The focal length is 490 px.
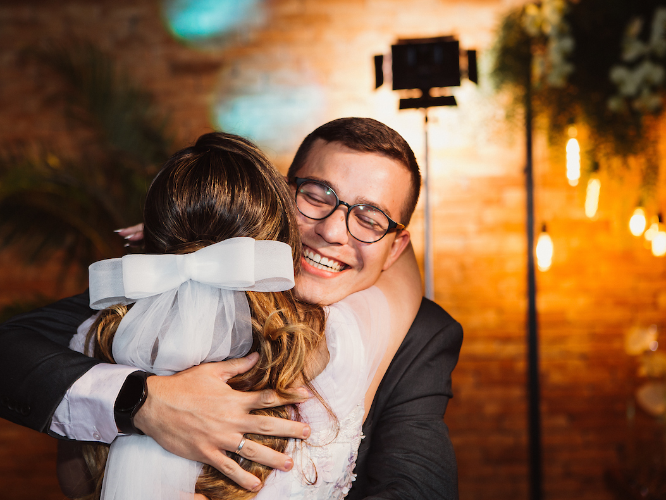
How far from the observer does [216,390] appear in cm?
93

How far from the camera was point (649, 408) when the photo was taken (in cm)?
279

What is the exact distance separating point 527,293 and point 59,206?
2929 mm

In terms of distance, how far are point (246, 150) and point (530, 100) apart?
264cm

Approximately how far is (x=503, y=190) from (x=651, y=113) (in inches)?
35.7

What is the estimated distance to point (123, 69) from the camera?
3313 millimetres

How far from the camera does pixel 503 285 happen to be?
3.28 m

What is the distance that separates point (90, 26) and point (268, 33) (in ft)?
3.97

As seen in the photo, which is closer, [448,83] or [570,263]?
[448,83]

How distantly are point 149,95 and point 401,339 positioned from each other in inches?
107

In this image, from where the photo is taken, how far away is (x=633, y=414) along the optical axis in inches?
112

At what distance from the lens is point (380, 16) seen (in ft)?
10.6

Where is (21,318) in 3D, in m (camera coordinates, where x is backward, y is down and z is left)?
(-1.18, 0.16, 0.74)

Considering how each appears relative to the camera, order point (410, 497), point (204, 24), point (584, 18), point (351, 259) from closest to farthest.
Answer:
point (410, 497) → point (351, 259) → point (584, 18) → point (204, 24)

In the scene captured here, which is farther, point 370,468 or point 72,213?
point 72,213

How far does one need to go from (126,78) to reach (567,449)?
3.77m

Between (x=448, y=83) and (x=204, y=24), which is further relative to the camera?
(x=204, y=24)

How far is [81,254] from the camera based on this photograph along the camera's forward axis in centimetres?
307

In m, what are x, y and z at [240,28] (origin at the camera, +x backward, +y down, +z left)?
(-3.32, -1.49, 0.62)

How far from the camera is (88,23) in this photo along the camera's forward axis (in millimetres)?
3342

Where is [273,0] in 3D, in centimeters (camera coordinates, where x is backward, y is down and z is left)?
(-330, -167, 40)

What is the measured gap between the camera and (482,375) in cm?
331

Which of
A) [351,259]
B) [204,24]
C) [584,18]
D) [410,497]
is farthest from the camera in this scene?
[204,24]
